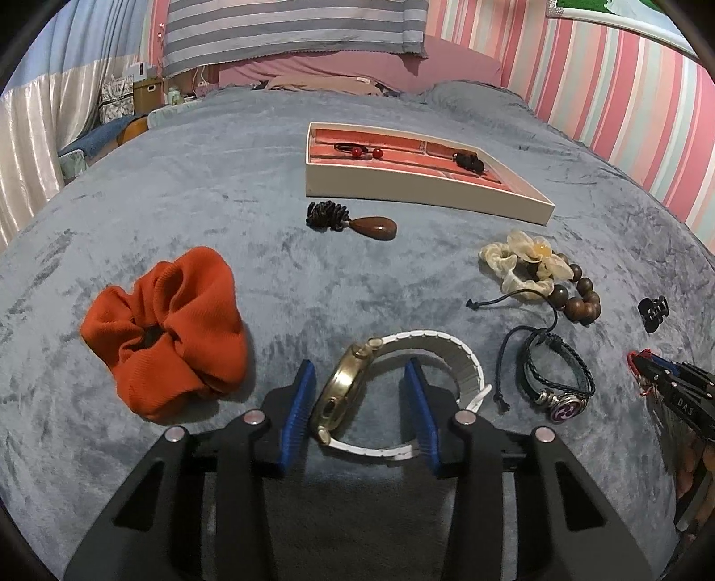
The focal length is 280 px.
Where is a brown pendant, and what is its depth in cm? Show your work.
Location: (373, 226)
Opposite edges: (348, 224), (396, 230)
Apparent span = sqrt((396 - 348)^2 + (230 - 224)^2) = 48 px
True span: about 4.0 cm
Depth = focal length * true span / apparent span = 280 * 4.0 / 48 = 23.3 cm
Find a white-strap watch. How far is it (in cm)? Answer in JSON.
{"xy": [346, 382], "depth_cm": 9.4}
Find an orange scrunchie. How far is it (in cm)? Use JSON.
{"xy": [199, 354], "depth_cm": 9.1}
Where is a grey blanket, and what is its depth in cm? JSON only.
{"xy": [217, 178], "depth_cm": 27.5}
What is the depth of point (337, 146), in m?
0.392
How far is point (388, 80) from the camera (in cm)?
141.8
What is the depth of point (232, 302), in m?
0.103
